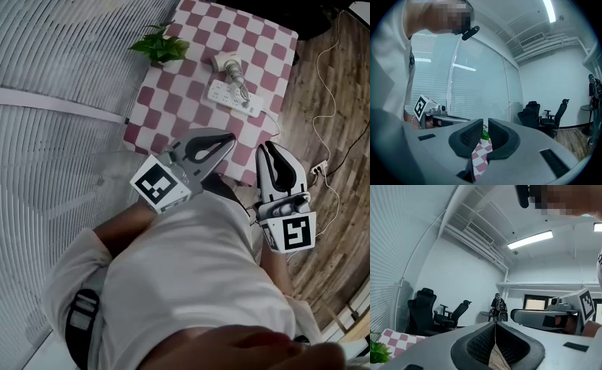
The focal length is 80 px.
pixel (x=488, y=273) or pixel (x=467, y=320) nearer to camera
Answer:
pixel (x=467, y=320)
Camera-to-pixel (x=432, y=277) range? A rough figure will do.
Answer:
2.0 m
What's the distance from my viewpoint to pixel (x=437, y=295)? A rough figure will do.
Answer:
2.1 m
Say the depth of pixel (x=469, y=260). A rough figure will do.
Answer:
2.9 m
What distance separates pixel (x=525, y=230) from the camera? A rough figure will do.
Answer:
2.1 m
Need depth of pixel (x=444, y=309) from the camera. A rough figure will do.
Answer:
2.1 m
